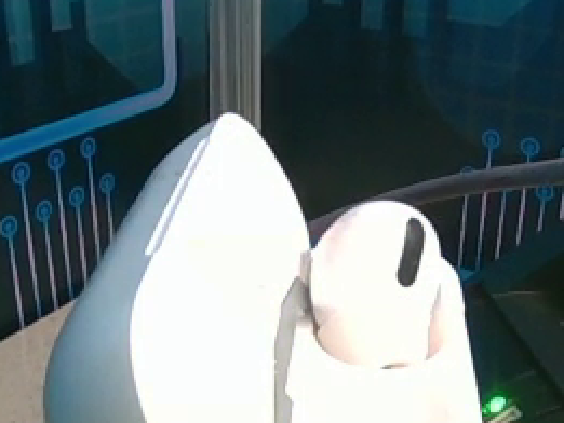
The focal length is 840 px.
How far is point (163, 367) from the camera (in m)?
0.061
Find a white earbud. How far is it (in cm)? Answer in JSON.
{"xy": [372, 275], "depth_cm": 9.1}
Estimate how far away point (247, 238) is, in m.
0.088
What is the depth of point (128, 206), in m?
0.782
